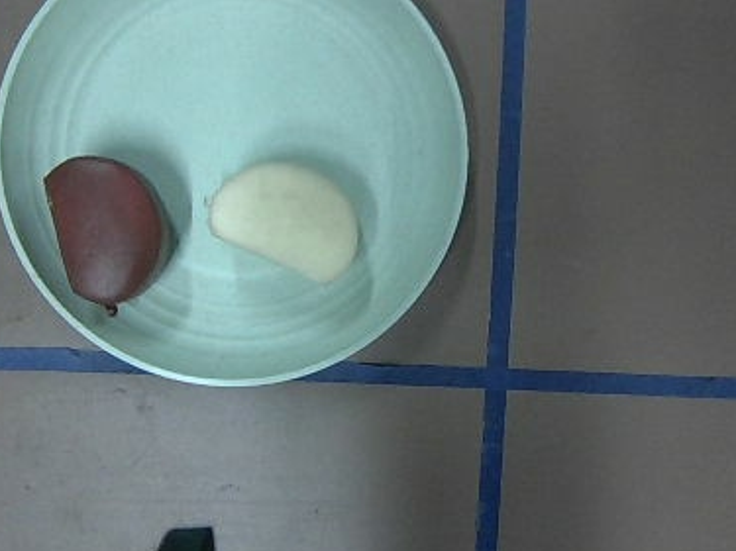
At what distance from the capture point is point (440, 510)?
431 mm

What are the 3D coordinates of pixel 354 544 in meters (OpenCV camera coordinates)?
(-0.006, 0.125, 0.433)

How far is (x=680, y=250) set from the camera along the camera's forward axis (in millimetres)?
418

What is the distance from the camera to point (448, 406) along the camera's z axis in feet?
1.399

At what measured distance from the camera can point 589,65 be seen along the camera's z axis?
411 millimetres

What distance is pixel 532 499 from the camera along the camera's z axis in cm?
43.0

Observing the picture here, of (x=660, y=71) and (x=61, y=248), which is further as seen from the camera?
(x=660, y=71)

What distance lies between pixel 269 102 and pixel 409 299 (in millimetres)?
110

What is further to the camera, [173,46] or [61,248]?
[173,46]

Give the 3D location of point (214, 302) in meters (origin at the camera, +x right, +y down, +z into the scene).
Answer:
(-0.070, 0.012, 0.421)

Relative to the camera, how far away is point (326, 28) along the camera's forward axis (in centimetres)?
40.8

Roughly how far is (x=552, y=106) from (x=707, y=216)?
9.0 centimetres

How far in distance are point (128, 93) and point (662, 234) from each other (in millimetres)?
254

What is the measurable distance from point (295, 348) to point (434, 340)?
0.211ft

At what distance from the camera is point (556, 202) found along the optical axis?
417mm

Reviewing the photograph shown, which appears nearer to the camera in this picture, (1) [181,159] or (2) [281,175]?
(2) [281,175]

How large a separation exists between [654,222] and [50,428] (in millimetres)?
294

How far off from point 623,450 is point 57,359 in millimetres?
265

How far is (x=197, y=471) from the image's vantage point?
43.1 centimetres

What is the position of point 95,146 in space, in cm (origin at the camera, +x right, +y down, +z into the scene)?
(-12.3, -5.9, 41.4)

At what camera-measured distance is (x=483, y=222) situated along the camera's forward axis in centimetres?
41.8
